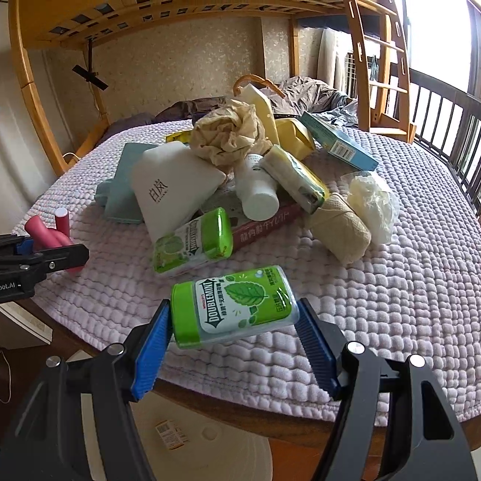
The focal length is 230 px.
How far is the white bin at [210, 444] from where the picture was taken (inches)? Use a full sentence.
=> The white bin at [210, 444] lies at roughly 14.1 in from the camera.
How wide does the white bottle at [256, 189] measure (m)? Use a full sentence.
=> A grasp on the white bottle at [256, 189] requires a jaw opening of about 0.031 m.
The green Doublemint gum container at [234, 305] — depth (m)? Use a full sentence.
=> The z-distance from the camera to the green Doublemint gum container at [234, 305] is 0.114 m.
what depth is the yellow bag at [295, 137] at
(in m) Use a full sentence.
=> In camera coordinates, the yellow bag at [295, 137] has a depth of 0.226 m.
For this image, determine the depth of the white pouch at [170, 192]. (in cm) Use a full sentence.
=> The white pouch at [170, 192] appears at a camera distance of 18.1 cm.
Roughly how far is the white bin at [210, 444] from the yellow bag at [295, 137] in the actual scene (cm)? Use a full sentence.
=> From the white bin at [210, 444] to the yellow bag at [295, 137] it is 56.5 cm.
